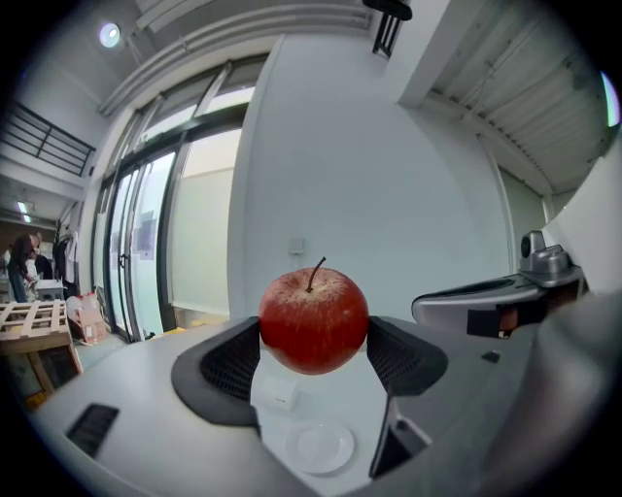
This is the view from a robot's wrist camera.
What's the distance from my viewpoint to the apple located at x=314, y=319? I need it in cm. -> 9.1 centimetres
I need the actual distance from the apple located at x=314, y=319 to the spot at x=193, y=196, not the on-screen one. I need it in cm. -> 155.6 centimetres
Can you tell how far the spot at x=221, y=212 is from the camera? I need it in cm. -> 106.3 centimetres
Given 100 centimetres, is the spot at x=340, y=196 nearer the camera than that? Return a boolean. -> True
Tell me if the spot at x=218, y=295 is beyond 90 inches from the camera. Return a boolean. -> False
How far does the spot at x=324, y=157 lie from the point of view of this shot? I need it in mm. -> 747 millimetres
